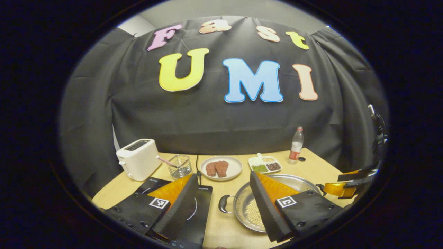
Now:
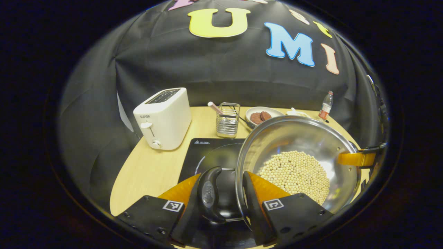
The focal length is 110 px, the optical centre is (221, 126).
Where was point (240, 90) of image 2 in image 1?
[202, 140]
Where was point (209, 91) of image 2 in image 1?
[177, 141]
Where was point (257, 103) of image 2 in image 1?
[220, 151]
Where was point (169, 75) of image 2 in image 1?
[149, 124]
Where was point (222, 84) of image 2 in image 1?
[187, 135]
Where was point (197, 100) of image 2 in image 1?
[168, 148]
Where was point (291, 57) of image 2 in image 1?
[253, 98]
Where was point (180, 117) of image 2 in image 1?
[147, 161]
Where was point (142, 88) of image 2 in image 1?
[130, 130]
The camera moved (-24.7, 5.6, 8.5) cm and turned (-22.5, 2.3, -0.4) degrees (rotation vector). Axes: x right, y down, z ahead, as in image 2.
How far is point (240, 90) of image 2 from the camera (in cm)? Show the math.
Same point in image 1: (202, 140)
Lens distortion: too large to triangulate
Depth ~ 57.6 cm
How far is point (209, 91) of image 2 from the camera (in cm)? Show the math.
Same point in image 1: (177, 141)
Lens distortion: too large to triangulate
Depth ~ 58.0 cm
